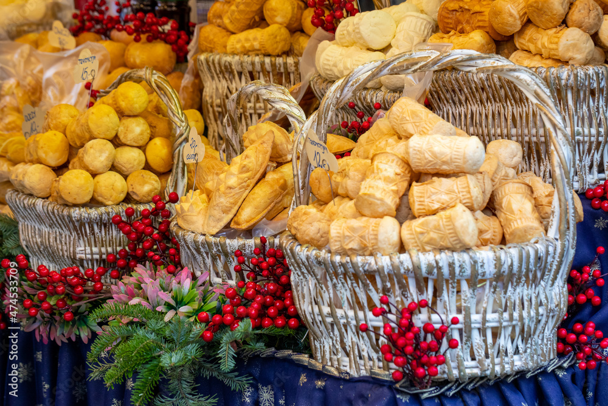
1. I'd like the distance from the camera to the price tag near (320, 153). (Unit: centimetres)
About 86.2cm from the camera.
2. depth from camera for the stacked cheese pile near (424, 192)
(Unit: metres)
Somewhere near 0.806m.
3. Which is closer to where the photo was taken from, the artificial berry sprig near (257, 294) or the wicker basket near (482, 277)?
The wicker basket is closer.
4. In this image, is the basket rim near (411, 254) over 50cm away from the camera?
yes
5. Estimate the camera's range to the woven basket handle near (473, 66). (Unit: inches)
32.9in.
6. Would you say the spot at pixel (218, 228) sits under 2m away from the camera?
yes
